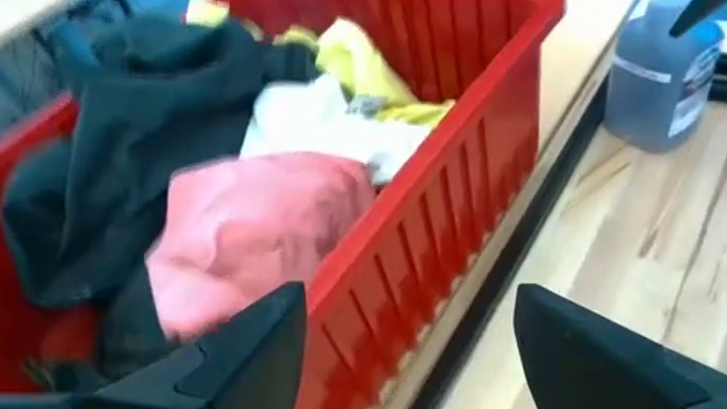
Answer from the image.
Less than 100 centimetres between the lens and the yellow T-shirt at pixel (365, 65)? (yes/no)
Yes.
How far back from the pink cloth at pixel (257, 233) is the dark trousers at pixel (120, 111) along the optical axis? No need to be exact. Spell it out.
Six centimetres.
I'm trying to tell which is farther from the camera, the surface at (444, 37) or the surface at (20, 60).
The surface at (20, 60).
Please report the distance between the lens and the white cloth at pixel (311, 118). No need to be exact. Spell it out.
Fifty-four centimetres.
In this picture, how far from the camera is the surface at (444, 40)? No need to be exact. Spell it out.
Fifty-nine centimetres.
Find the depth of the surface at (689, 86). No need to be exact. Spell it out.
Fifty centimetres.
